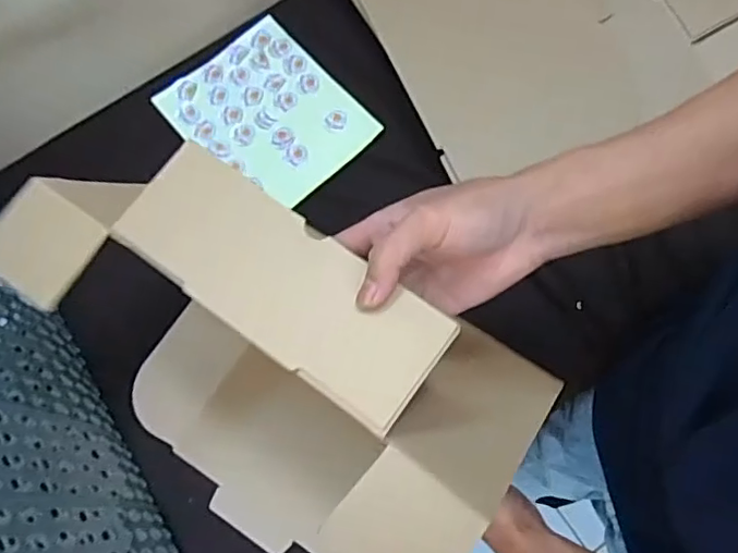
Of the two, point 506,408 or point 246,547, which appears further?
point 246,547

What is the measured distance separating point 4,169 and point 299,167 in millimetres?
334

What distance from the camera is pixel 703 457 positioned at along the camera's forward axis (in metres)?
0.30

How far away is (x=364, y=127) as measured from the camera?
671mm

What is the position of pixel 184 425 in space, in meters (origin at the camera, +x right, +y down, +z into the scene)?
(-0.166, 0.136, 0.594)

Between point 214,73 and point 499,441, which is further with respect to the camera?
point 214,73

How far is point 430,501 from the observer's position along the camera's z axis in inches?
12.51

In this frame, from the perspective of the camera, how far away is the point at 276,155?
2.245 feet

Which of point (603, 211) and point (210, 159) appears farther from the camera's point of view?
point (210, 159)

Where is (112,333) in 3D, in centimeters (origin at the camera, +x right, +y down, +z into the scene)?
(-24.6, 5.6, 63.9)

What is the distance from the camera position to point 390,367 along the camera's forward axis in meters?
0.34

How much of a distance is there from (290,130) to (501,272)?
396 mm

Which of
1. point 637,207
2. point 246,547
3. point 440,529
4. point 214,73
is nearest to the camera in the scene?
point 440,529

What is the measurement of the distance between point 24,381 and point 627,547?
1.563 ft

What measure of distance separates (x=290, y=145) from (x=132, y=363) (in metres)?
0.27

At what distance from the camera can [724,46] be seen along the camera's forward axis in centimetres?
59.2

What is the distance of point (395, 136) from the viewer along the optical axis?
0.66 meters

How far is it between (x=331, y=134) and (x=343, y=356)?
38.6cm

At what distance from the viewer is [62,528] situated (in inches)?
15.97

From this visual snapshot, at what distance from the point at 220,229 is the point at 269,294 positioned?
49mm

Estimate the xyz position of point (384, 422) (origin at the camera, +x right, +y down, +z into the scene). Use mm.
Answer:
(9, 79, 338)

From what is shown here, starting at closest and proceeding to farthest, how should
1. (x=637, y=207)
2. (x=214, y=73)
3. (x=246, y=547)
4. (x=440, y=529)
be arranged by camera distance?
1. (x=440, y=529)
2. (x=637, y=207)
3. (x=246, y=547)
4. (x=214, y=73)

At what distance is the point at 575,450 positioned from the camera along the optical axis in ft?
1.99
